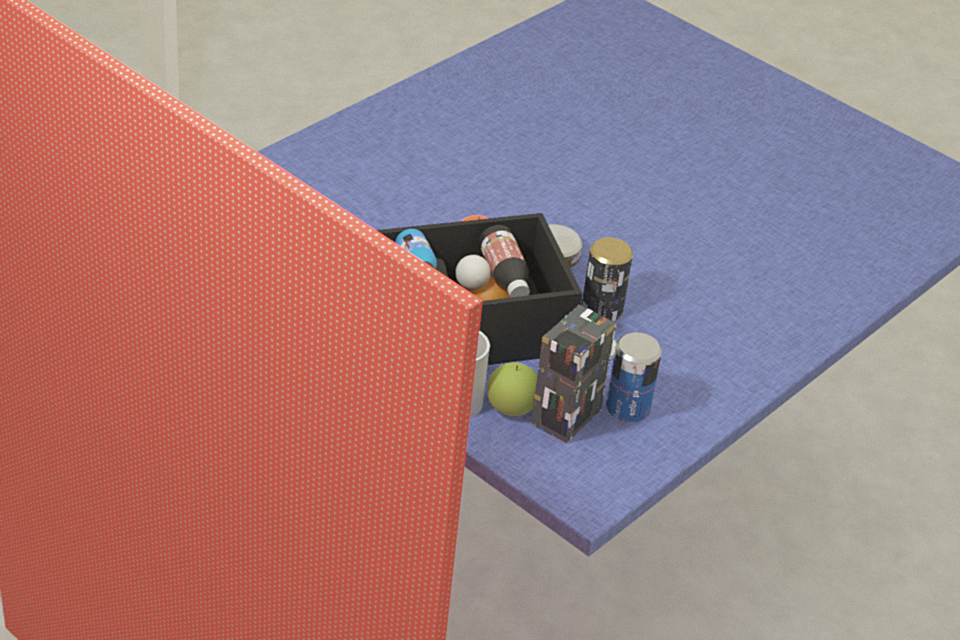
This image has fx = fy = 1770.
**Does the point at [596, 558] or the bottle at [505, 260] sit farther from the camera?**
The point at [596, 558].

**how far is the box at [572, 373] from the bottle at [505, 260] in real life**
0.27 m.

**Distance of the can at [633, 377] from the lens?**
2.52 m.

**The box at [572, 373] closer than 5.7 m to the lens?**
Yes.

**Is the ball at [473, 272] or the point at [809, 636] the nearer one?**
The ball at [473, 272].

